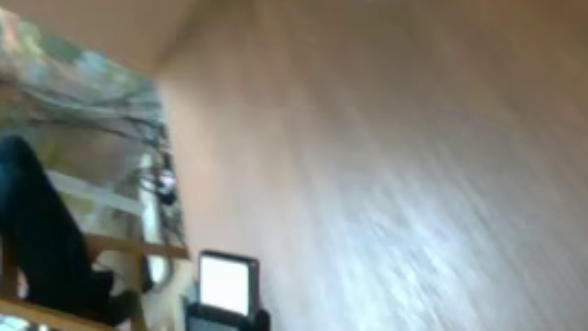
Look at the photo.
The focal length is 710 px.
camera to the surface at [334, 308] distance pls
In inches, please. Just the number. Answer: 17.3
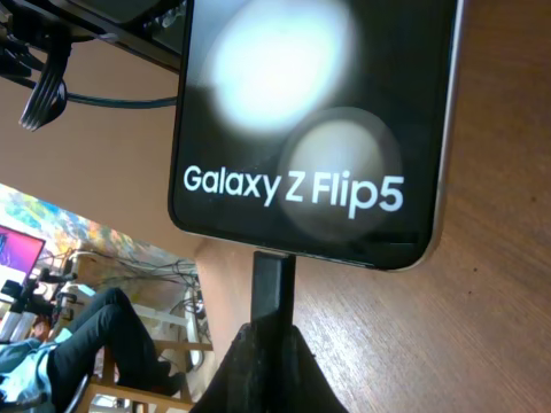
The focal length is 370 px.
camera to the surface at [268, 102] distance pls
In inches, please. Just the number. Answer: 3.4
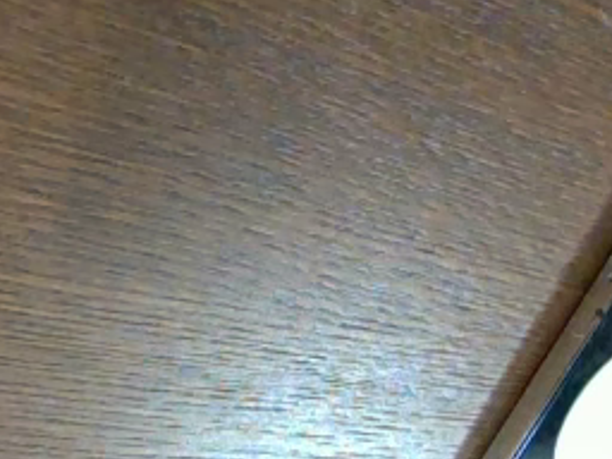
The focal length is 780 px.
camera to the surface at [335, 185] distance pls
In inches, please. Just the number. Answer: 5.6
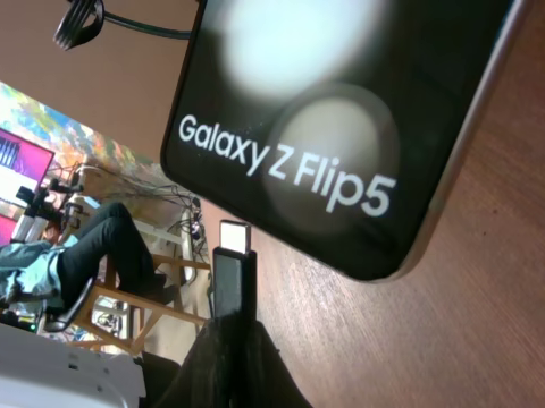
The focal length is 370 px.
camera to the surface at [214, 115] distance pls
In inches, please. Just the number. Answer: 3.3
